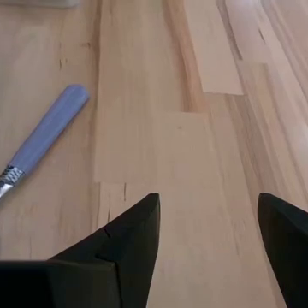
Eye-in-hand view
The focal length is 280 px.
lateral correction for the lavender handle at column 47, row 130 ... left
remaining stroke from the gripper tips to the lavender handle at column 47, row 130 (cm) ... 9
